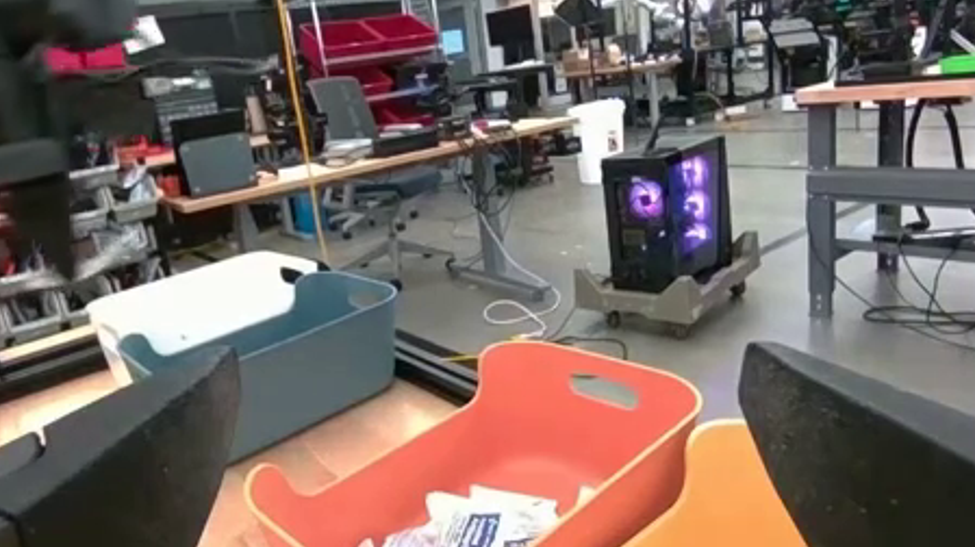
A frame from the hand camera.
Figure out the three-component gripper-frame offset to the orange bin at (543, 441).
The move is 6.7 centimeters to the right, 21.1 centimeters down and 27.4 centimeters forward.
